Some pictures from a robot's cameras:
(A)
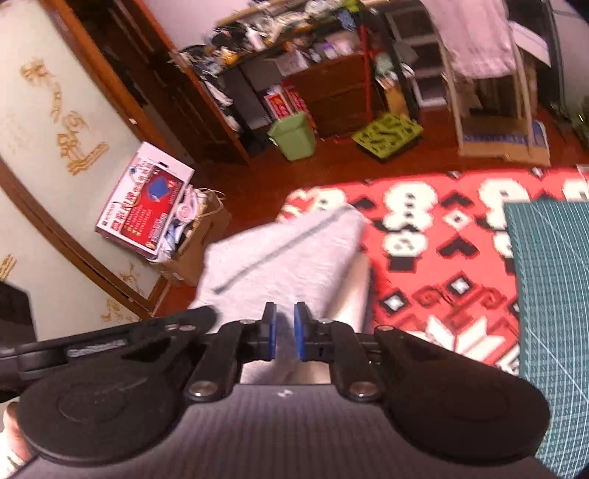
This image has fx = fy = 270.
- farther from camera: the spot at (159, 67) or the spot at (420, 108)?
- Farther: the spot at (159, 67)
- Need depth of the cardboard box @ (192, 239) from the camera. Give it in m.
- The depth is 1.29 m.
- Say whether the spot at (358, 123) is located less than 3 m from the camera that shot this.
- Yes
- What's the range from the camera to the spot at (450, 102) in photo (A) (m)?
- Close to 1.20 m.
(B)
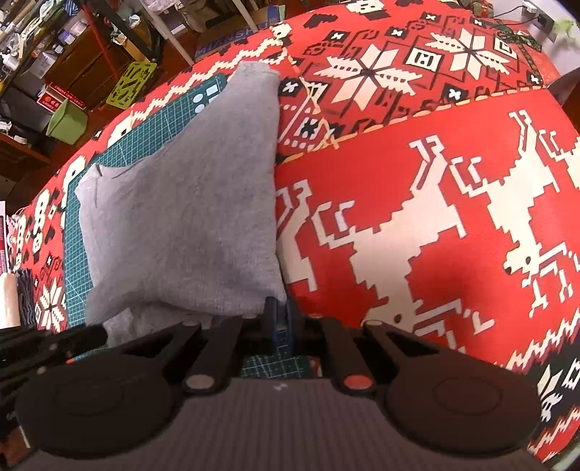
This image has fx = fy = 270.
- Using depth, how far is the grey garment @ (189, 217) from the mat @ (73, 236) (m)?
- The distance is about 0.24 m.
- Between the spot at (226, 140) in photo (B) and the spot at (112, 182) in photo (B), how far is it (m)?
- Best guess: 0.16 m.
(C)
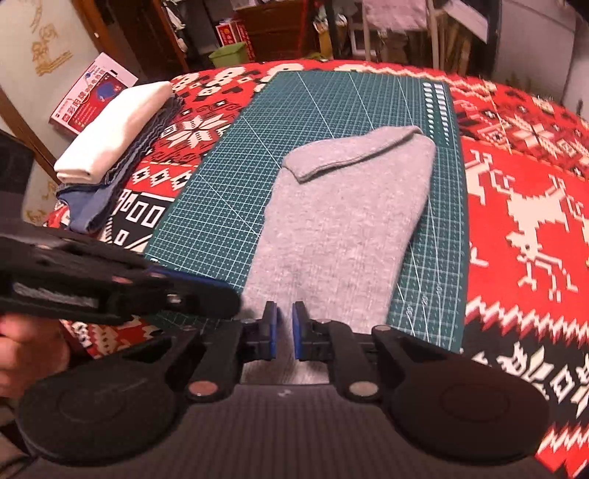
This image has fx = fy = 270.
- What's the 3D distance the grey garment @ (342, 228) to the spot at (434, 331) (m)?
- Roughly 0.10 m.
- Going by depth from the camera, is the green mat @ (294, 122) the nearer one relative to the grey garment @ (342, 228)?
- No
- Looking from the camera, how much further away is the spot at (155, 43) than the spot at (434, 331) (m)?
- The spot at (155, 43) sits 1.69 m further back.
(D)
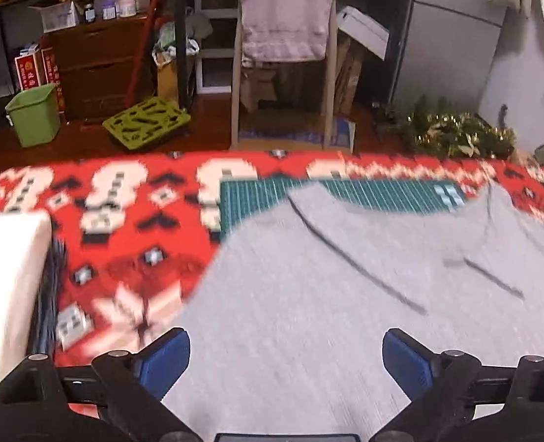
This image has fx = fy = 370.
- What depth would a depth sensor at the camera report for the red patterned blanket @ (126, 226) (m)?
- Close to 0.35 m.
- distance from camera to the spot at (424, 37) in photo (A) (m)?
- It's roughly 1.11 m from the lens.
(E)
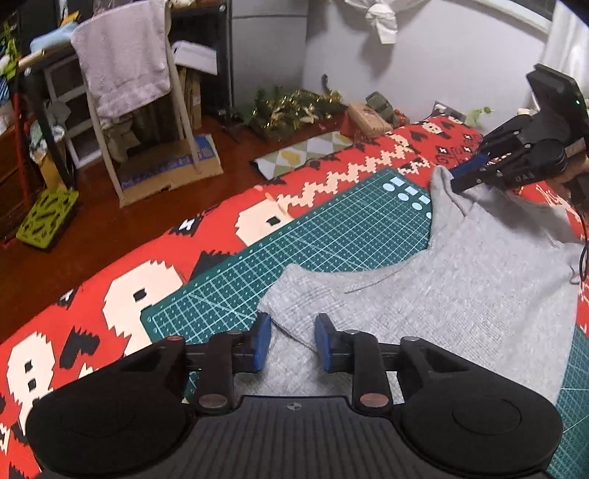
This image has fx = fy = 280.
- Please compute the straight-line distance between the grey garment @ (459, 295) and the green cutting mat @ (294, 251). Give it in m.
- Close to 0.14 m.
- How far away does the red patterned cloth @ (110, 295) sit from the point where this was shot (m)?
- Roughly 0.18 m from the viewpoint.
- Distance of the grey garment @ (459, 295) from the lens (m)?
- Roughly 0.19 m.
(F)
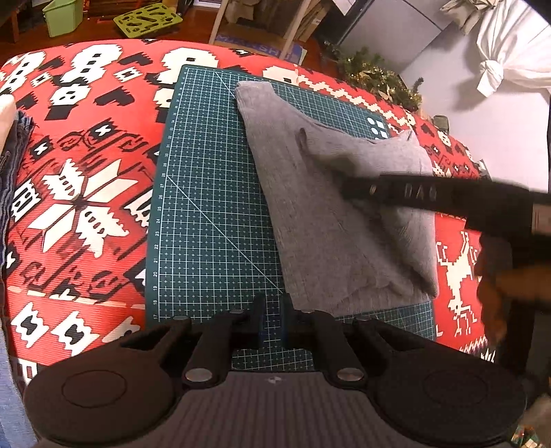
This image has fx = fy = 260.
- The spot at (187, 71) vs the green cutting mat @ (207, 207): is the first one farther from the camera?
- Yes
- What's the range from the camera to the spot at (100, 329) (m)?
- I'd say 0.14 m.
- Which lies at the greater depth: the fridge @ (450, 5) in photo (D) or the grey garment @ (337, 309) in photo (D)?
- The fridge, I'd say.
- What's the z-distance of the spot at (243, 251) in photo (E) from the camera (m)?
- The depth is 0.22 m.
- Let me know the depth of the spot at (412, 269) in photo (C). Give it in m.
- 0.19 m from the camera.
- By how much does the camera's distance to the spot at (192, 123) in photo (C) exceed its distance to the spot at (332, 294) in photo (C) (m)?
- The spot at (192, 123) in photo (C) sits 0.23 m further back.
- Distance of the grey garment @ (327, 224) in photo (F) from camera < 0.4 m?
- Yes
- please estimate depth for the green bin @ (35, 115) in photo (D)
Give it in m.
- About 1.39 m from the camera.
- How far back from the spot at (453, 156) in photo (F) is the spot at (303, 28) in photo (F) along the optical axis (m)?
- It's 0.75 m deeper.
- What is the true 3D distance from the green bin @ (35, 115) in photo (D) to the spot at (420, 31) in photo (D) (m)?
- Roughly 1.80 m in a straight line.
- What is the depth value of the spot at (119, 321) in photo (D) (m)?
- The spot at (119, 321) in photo (D) sits about 0.27 m away.
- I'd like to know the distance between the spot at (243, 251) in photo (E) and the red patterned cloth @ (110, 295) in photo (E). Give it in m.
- Around 0.12 m.
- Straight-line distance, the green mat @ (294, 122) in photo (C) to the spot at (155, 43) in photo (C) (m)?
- Approximately 2.61 m.
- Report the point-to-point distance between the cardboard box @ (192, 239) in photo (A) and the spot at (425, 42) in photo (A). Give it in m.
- Estimated: 1.76 m.
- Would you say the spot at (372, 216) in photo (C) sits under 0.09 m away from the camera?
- No
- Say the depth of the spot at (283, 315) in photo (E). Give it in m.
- 0.17 m, roughly.
